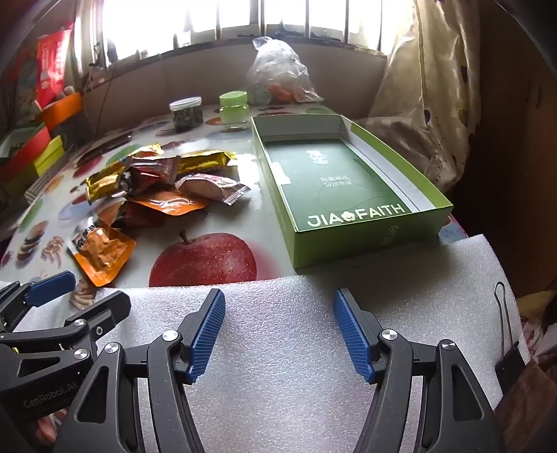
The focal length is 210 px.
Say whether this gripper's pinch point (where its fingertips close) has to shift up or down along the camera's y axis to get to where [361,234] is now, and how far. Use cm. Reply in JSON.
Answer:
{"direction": "up", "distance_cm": 3.8}

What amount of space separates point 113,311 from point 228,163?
0.621ft

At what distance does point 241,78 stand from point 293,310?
678 mm

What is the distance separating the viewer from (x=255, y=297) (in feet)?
0.406

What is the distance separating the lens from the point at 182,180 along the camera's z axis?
0.626 feet

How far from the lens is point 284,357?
10.0 centimetres

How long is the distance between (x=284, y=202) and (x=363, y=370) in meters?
0.104

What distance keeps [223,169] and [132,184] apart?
0.107m

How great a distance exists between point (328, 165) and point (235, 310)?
19.7cm

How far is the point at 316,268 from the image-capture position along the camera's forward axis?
0.143 metres

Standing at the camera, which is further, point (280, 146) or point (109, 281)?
point (280, 146)

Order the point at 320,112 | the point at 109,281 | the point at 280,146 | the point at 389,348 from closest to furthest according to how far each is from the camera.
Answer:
the point at 389,348, the point at 109,281, the point at 280,146, the point at 320,112

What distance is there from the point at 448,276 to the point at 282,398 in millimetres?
148

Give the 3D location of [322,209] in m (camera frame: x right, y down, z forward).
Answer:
(0.040, -0.025, 0.186)

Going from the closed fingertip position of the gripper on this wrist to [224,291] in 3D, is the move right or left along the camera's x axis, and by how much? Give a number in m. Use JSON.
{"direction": "left", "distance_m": 0.034}

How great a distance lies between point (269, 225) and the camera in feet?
0.572

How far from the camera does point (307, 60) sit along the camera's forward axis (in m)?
0.507

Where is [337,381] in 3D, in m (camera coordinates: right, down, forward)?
(0.031, 0.074, 0.089)

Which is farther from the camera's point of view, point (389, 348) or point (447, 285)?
point (447, 285)

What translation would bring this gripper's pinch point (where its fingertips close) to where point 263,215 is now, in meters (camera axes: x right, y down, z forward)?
(-0.014, -0.055, 0.054)

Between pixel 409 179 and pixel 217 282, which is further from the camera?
pixel 409 179

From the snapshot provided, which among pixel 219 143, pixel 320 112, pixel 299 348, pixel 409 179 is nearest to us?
pixel 299 348

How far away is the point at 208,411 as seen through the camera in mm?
78

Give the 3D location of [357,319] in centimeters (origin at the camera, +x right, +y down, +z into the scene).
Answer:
(3.4, 3.5, 8.3)

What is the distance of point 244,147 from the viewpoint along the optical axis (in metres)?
0.284

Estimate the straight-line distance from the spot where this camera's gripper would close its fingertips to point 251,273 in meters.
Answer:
0.027

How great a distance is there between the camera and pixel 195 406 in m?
0.079
